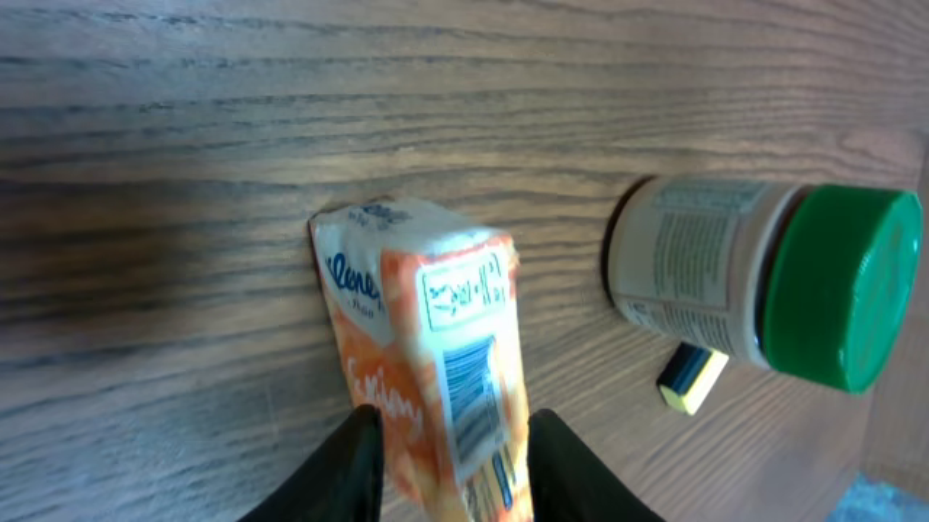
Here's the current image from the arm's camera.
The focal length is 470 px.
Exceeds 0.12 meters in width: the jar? no
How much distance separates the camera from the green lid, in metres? 0.130
